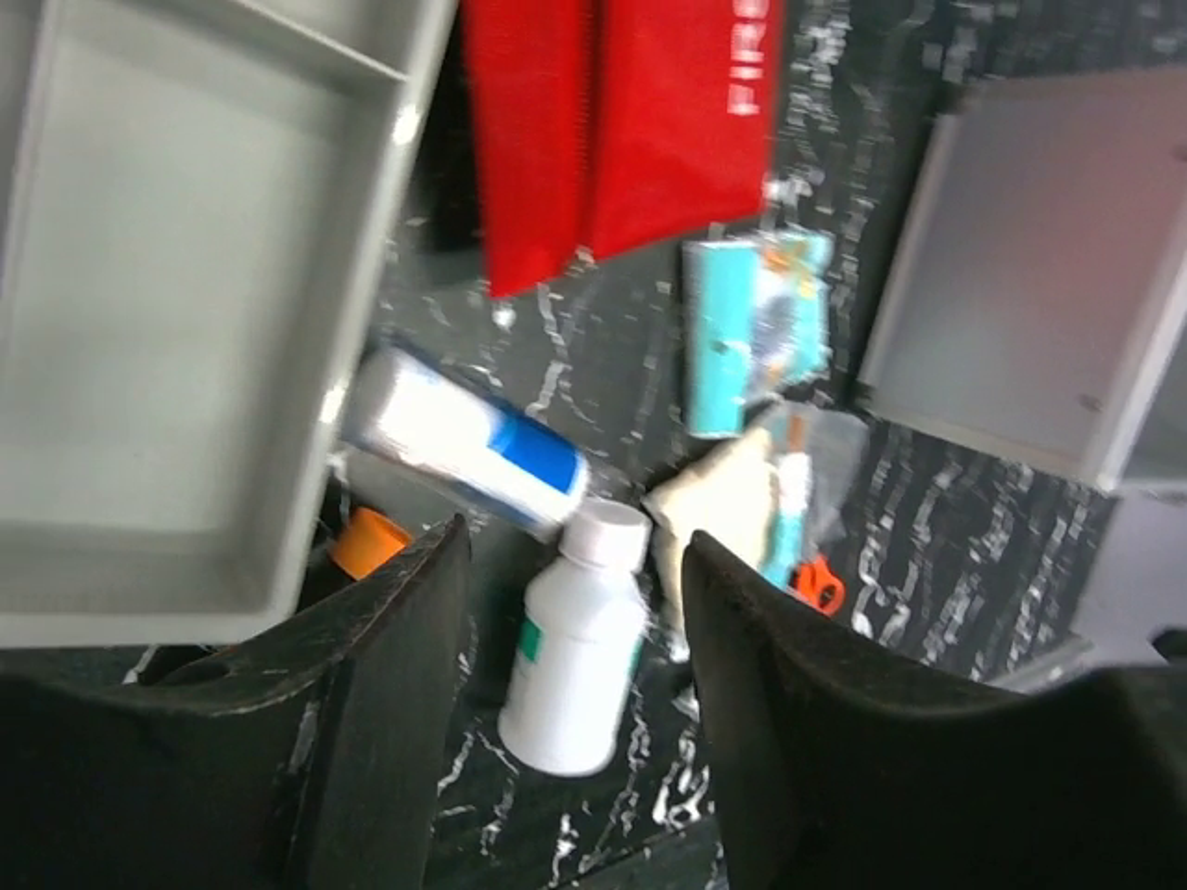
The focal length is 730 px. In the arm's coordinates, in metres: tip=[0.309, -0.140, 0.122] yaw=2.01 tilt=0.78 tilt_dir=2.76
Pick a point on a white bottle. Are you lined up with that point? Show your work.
White bottle: pixel (587, 610)
Spot straight below the gripper: (420, 436)
Offset right in the image: about 0.055 m
Offset up in the image: about -0.076 m
Image right, in the arm's axes = (cos(yaw), sin(yaw)) = (cos(2.01), sin(2.01)) = (-0.425, 0.905)
Image up, in the arm's axes = (-sin(yaw), cos(yaw)) = (-0.905, -0.425)
Move = offset right * image right + offset up * image up = 0.055 * (-0.425, 0.905) + (-0.076) * (-0.905, -0.425) = (0.045, 0.082) m
Goal = tip + move = (0.309, -0.140) + (0.045, 0.082) = (0.354, -0.058) m
Length of the move = sqrt(0.045^2 + 0.082^2) = 0.094 m
Lined up (within 0.02 m)? 0.094 >= 0.02, so no
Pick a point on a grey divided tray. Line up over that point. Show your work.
Grey divided tray: pixel (208, 152)
Spot straight below the gripper: (420, 436)
Offset right in the image: about -0.038 m
Offset up in the image: about 0.075 m
Image right, in the arm's axes = (cos(yaw), sin(yaw)) = (cos(2.01), sin(2.01)) = (-0.425, 0.905)
Image up, in the arm's axes = (-sin(yaw), cos(yaw)) = (-0.905, -0.425)
Move = offset right * image right + offset up * image up = -0.038 * (-0.425, 0.905) + 0.075 * (-0.905, -0.425) = (-0.052, -0.066) m
Goal = tip + move = (0.309, -0.140) + (-0.052, -0.066) = (0.257, -0.206) m
Length of the move = sqrt((-0.052)^2 + (-0.066)^2) = 0.084 m
Lined up before moving (within 0.02 m)? 0.084 >= 0.02, so no
